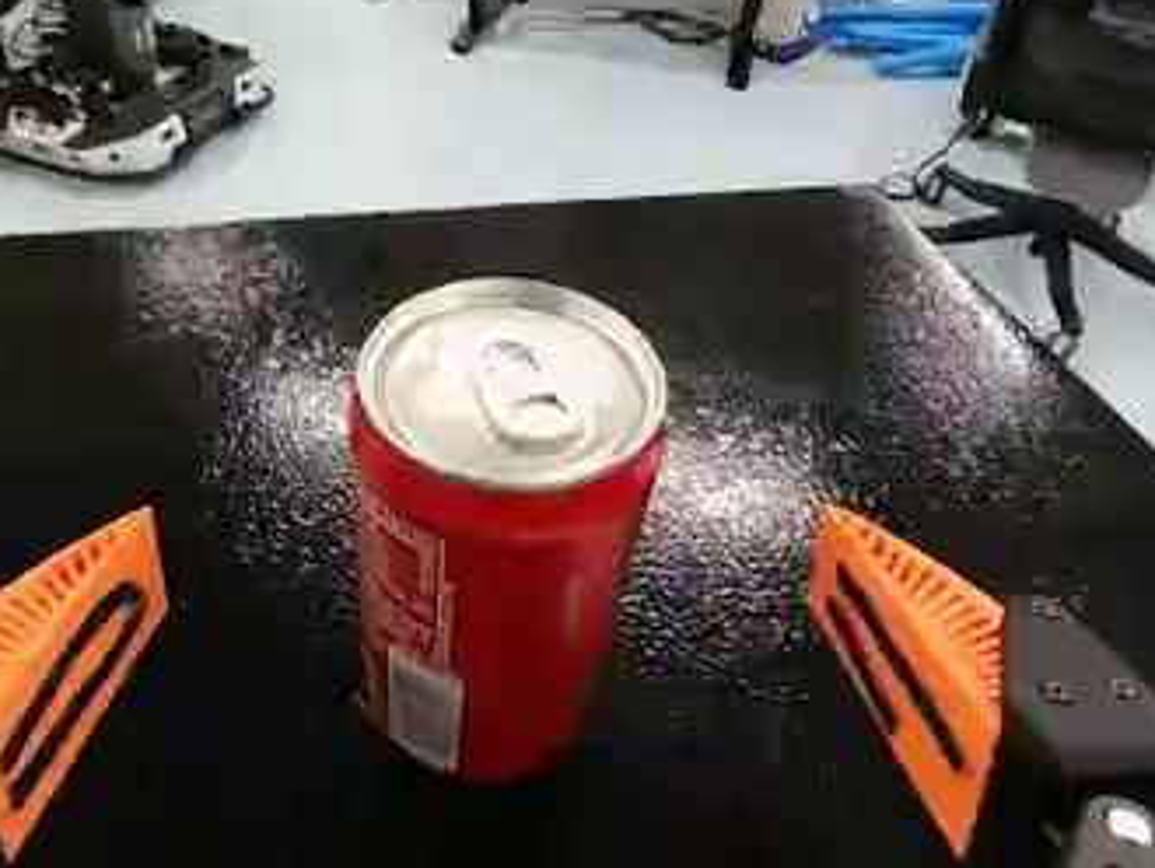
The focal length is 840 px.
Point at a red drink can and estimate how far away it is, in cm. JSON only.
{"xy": [498, 589], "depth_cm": 14.6}
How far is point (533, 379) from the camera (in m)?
0.146
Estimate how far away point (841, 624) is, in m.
0.168
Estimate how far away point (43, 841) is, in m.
0.179
